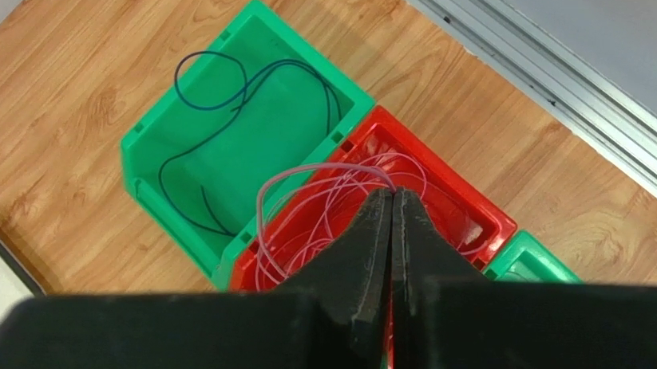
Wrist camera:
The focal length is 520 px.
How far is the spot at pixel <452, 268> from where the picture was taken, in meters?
Looks like 0.088 m.
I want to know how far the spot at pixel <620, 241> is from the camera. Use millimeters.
Depth: 362 mm.
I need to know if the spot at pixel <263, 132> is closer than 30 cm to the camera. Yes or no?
no
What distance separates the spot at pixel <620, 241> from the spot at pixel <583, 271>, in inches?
Around 1.4 in.
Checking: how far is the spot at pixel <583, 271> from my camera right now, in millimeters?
It's 367 mm away.
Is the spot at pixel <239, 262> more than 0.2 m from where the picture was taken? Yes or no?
yes
